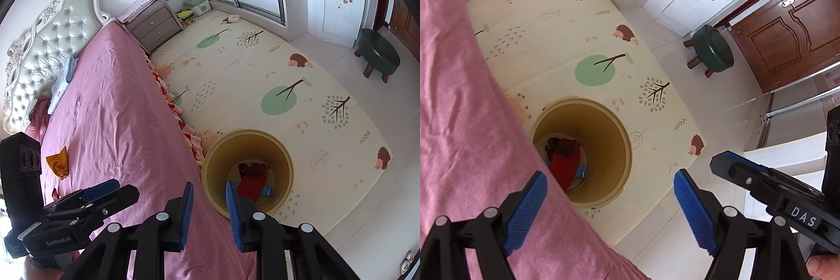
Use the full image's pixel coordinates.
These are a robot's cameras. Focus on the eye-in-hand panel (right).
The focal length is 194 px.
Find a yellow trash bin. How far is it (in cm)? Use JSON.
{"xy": [607, 131], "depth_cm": 60.3}
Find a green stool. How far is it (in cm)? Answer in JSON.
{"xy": [712, 49], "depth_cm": 103.8}
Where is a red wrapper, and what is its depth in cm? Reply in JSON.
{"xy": [565, 166], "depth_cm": 65.8}
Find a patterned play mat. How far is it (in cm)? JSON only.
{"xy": [554, 36], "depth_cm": 83.1}
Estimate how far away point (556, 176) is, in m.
0.64
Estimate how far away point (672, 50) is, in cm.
119.8
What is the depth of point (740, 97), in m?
1.51
